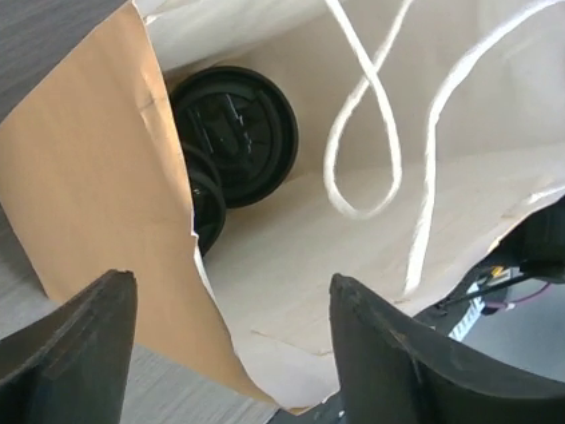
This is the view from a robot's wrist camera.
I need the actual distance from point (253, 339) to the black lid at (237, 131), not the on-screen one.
About 6.1 in, straight-line.
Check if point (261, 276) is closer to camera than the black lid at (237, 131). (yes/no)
Yes.
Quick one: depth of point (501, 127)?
Its depth is about 11.0 in.
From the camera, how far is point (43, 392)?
Point (43, 392) sits about 3.2 in away.
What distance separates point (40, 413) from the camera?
3.2 in, roughly.
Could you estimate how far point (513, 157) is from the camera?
10.7 in, roughly.
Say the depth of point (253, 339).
Its depth is about 7.4 in.
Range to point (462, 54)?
Point (462, 54) sits about 10.9 in away.
